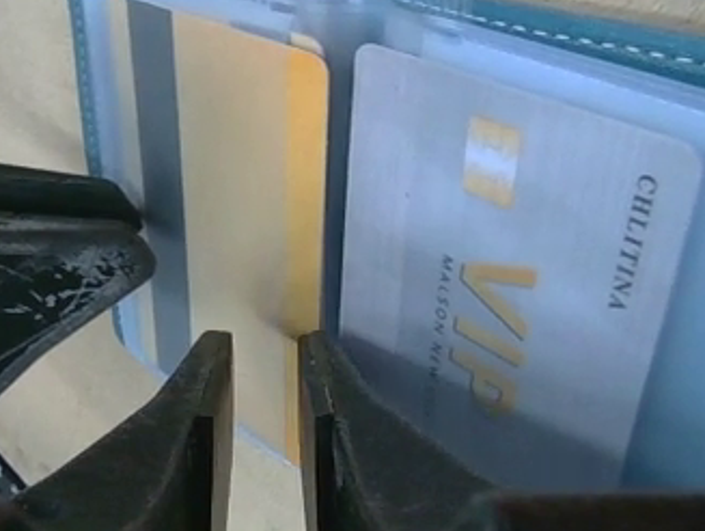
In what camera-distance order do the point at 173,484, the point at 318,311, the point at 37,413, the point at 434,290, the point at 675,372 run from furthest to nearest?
the point at 37,413
the point at 318,311
the point at 434,290
the point at 675,372
the point at 173,484

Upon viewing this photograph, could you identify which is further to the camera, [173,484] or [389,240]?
[389,240]

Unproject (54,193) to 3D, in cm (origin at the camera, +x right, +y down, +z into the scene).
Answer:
(-5.7, -1.4, 15.8)

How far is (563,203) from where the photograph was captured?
4.12 inches

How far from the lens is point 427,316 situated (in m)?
0.13

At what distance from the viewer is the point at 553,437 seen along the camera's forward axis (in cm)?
11.8

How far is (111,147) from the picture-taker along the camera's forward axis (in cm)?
17.4

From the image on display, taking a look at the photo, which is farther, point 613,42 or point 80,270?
point 80,270

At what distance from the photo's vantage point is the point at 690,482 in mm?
108

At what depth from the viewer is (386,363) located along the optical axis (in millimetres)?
137

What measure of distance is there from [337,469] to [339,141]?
0.188 ft

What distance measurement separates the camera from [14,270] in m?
0.15

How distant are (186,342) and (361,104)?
0.255ft

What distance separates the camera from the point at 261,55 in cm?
13.3

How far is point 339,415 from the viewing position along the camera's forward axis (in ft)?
0.33

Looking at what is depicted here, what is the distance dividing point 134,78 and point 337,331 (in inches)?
2.45

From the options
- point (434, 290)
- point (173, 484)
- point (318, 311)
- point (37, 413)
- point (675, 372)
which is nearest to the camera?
point (173, 484)

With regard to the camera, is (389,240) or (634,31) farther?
(389,240)

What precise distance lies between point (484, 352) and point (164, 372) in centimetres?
9.4

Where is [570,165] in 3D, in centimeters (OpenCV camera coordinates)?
(2.6, -1.2, 10.3)

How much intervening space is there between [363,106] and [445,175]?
0.056 ft

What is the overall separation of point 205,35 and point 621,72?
0.07m

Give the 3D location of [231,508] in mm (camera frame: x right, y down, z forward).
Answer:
(-31, 63, 218)
